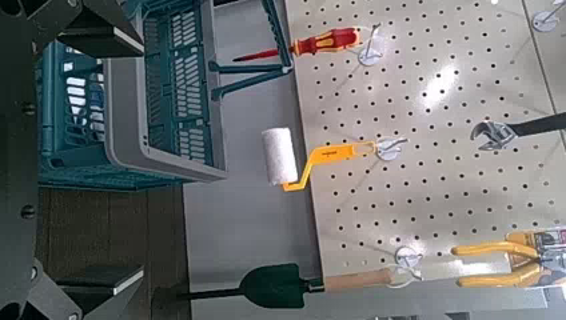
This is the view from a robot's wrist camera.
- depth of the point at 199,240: 56.0 cm
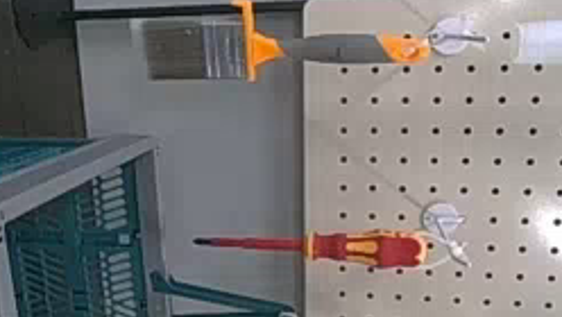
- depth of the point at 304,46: 39.0 cm
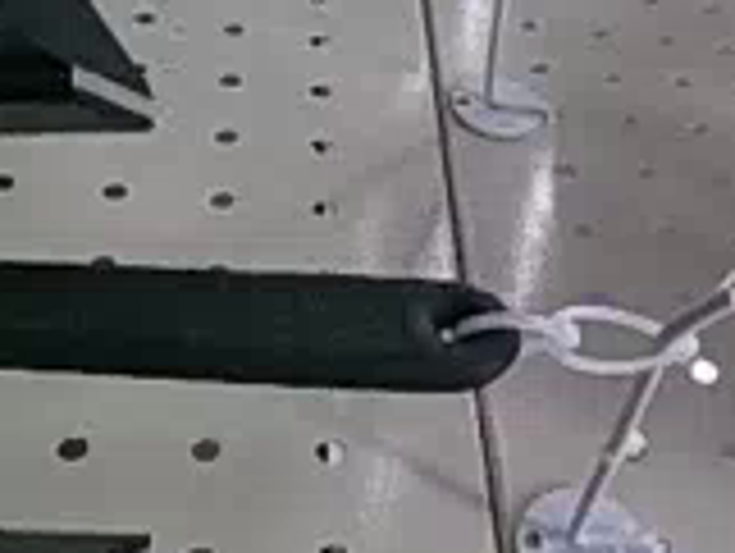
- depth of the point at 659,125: 36.6 cm
